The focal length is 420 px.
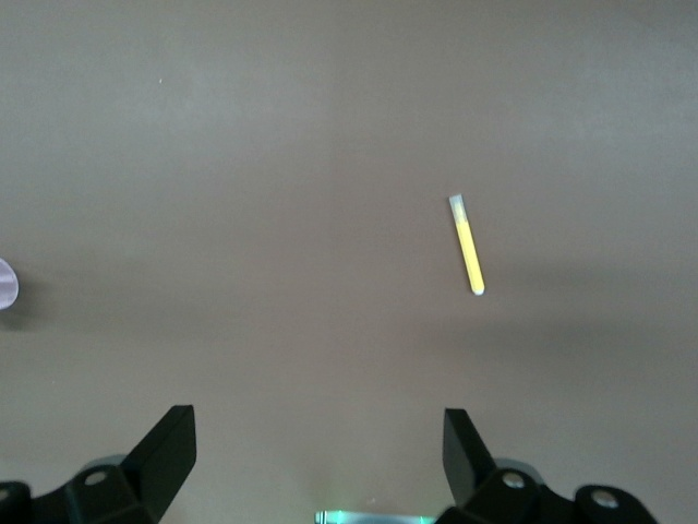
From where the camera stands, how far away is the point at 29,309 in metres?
0.607

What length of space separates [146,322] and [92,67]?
0.342 metres

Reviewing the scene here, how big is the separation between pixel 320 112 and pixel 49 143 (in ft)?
1.187

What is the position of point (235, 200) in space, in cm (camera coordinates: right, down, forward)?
(-15.3, -8.3, 55.3)

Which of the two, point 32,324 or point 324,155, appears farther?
point 32,324

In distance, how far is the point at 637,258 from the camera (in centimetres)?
53.8

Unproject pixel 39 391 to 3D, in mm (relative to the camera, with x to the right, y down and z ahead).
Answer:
(-476, 194, 637)

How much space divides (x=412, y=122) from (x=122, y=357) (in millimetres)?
525

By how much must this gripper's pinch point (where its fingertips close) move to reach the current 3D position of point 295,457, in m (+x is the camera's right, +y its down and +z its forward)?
(-0.075, 0.234, 0.472)

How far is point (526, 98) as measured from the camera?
50.4cm

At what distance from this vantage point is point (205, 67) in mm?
519

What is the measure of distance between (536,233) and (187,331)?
49.4 cm

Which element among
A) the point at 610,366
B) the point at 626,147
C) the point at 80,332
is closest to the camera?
the point at 626,147

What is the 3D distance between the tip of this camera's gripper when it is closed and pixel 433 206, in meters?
0.415

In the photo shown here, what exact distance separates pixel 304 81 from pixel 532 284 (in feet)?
1.278

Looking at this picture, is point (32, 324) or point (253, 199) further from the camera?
point (32, 324)

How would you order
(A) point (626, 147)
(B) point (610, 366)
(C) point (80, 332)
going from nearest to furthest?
1. (A) point (626, 147)
2. (B) point (610, 366)
3. (C) point (80, 332)

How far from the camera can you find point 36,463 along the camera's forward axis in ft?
2.189

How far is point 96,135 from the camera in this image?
0.546m

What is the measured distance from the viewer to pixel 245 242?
1.854 feet

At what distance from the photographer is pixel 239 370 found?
609mm

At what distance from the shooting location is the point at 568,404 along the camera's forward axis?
1.930ft

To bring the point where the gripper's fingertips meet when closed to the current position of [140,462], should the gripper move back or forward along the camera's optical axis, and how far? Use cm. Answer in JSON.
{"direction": "back", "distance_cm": 5.0}

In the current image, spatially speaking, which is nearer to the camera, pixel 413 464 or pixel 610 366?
pixel 610 366

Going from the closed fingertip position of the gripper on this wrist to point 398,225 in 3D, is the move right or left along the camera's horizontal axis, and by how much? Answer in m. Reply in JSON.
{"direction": "right", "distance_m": 0.071}

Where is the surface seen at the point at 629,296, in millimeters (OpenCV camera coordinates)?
(365, 43, 550)

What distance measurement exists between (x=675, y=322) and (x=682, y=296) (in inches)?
1.43
